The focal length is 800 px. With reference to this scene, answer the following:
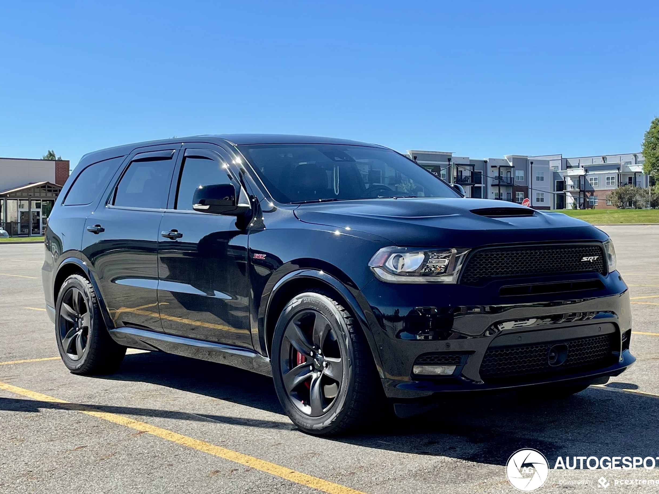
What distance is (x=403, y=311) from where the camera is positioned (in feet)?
13.5

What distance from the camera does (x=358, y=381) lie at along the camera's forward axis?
4.29 metres

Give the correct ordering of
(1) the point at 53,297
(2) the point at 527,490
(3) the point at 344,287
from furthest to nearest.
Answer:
1. (1) the point at 53,297
2. (3) the point at 344,287
3. (2) the point at 527,490

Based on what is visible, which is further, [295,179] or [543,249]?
[295,179]

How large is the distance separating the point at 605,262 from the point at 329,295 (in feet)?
5.38

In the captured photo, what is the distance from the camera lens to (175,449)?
4.37 m

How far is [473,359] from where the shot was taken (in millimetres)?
4156

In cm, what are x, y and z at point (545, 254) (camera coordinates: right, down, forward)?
(119, 4, 440)

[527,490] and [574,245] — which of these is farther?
[574,245]

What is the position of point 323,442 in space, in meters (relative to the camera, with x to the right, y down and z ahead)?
(-0.03, 1.09, 4.46)

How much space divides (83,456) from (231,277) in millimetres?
1452

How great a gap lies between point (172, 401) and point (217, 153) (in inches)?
69.8

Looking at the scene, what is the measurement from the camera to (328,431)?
445cm

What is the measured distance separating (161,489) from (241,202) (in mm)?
2142

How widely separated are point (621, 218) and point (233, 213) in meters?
68.9

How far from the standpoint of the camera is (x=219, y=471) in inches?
156

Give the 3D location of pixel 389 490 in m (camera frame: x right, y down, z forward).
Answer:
(0.27, 1.10, 3.62)

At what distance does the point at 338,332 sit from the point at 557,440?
1.34m

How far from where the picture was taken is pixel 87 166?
289 inches

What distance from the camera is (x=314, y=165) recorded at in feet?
18.5

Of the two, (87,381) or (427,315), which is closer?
(427,315)

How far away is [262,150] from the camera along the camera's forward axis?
18.6ft

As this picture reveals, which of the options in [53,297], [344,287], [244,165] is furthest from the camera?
[53,297]
